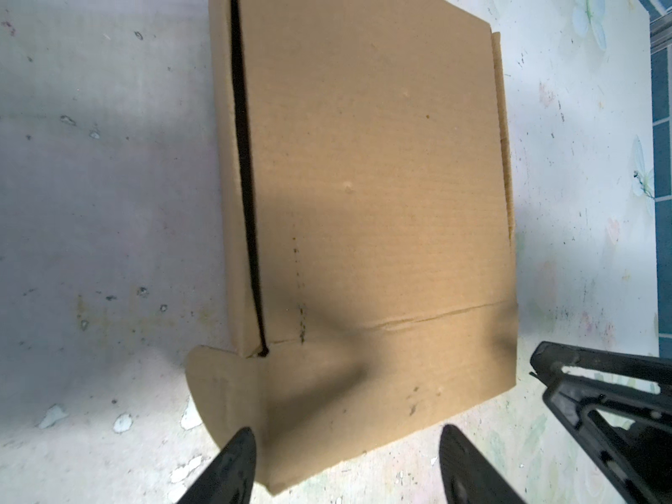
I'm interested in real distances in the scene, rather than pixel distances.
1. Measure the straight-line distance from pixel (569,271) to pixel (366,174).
30.7 cm
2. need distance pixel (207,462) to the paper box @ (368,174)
14.7 cm
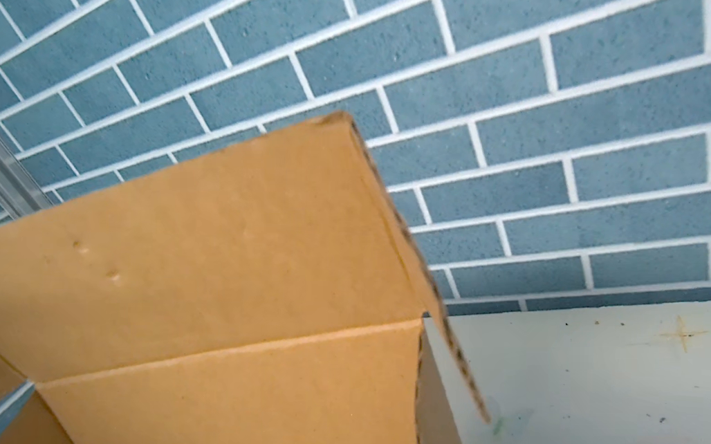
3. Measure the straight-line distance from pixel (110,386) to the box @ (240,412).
4.5 cm
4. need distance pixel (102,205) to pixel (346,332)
6.4 cm
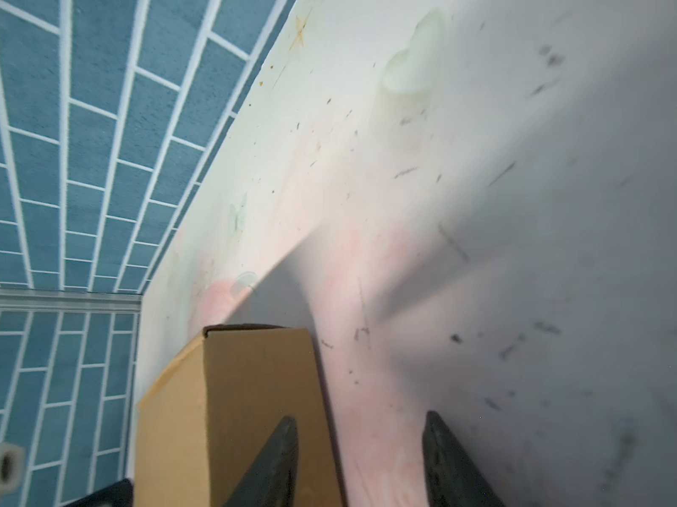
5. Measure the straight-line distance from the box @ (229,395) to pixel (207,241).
25.5 cm
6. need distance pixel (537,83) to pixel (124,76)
33.7 cm
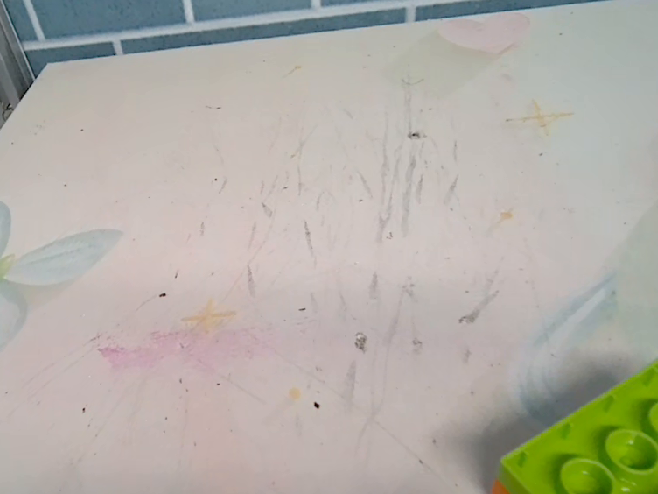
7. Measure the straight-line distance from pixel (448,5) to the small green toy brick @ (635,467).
33.2 cm
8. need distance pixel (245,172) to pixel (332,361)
13.2 cm
